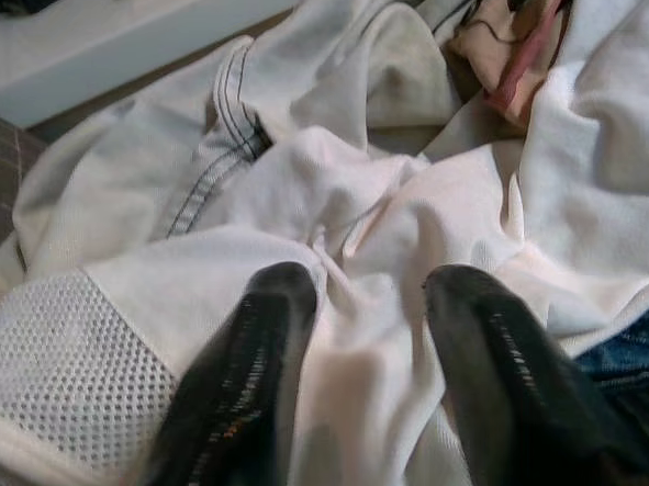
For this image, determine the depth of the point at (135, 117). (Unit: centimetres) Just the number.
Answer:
19.3
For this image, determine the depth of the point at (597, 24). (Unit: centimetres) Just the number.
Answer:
17.2
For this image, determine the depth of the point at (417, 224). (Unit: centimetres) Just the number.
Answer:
14.9
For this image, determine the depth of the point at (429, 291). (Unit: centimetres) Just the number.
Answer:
10.0
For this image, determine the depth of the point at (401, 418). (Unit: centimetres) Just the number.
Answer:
11.0
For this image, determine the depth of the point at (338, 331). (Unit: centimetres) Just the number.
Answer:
13.8
